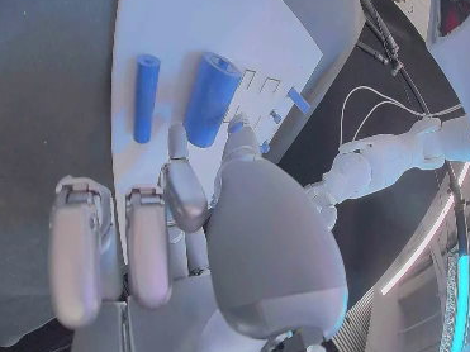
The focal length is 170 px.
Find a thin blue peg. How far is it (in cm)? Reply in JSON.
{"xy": [146, 96], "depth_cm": 9.5}
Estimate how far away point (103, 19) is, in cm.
6.3
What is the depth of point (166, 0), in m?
0.08
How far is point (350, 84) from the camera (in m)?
0.57
